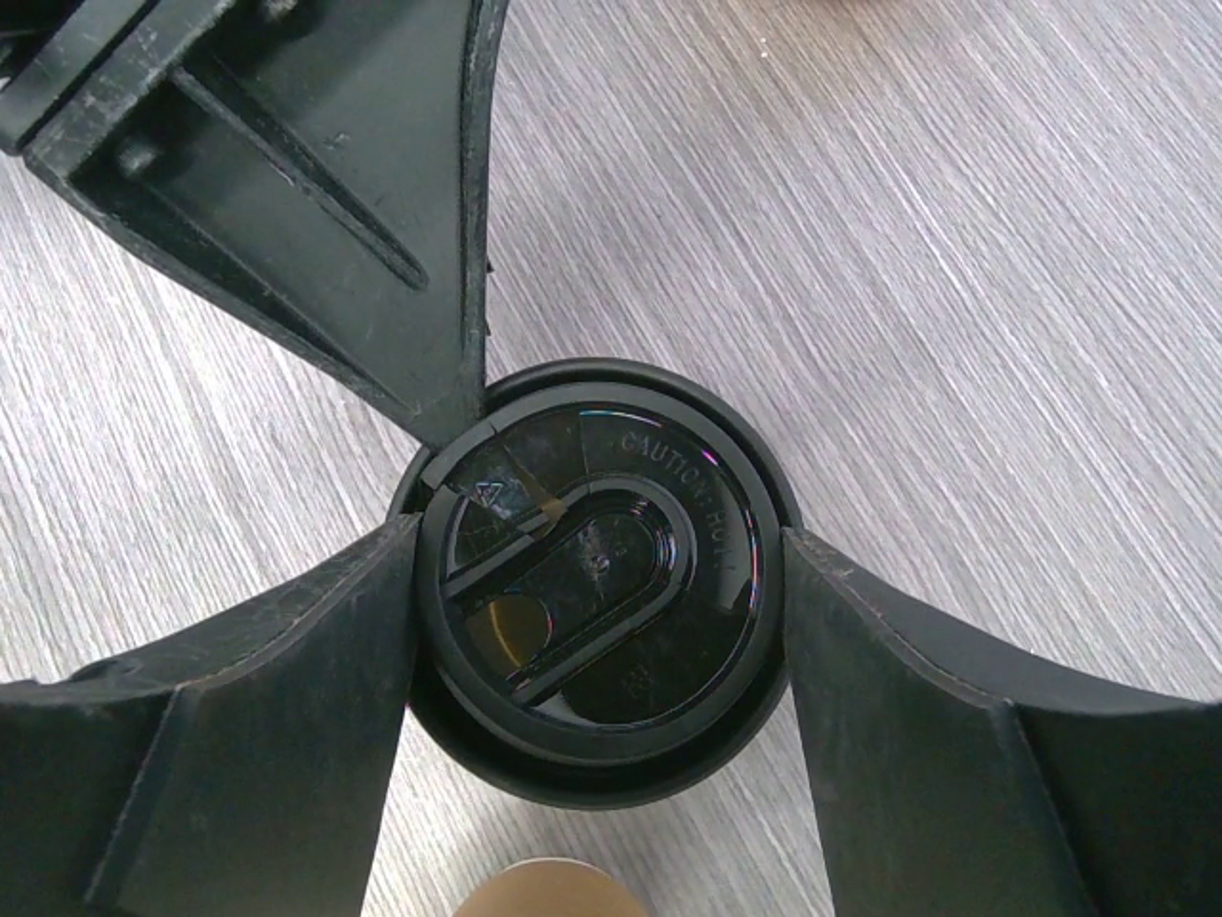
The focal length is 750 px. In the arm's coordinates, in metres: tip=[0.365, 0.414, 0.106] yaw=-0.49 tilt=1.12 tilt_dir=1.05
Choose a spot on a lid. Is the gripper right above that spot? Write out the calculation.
Lid: at (602, 574)
Spot straight below the gripper: (599, 548)
Gap right in the image ≈ 0.000 m
Gap up in the image ≈ -0.006 m
Image right, in the arm's axes = (cos(yaw), sin(yaw)) = (cos(-0.49), sin(-0.49)) = (0.882, -0.471)
Image up, in the arm's axes = (-sin(yaw), cos(yaw)) = (0.471, 0.882)
Move = gap right × image right + gap up × image up = 0.000 × (0.882, -0.471) + (-0.006) × (0.471, 0.882) = (-0.003, -0.005) m
Target = tip + move = (0.365, 0.414) + (-0.003, -0.005) = (0.362, 0.409) m
Distance to move = √((-0.003)² + (-0.005)²) = 0.006 m
Lined up (within 0.02 m)? 0.006 < 0.02, so yes
